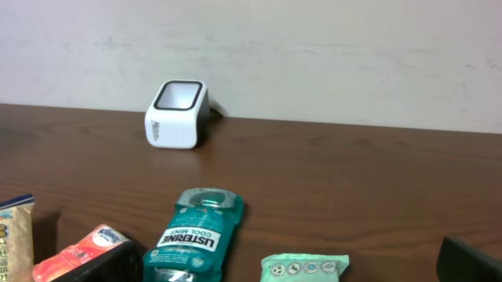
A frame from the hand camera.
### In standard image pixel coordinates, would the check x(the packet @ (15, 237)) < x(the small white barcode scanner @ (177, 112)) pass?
yes

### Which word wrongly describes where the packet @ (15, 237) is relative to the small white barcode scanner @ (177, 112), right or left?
right

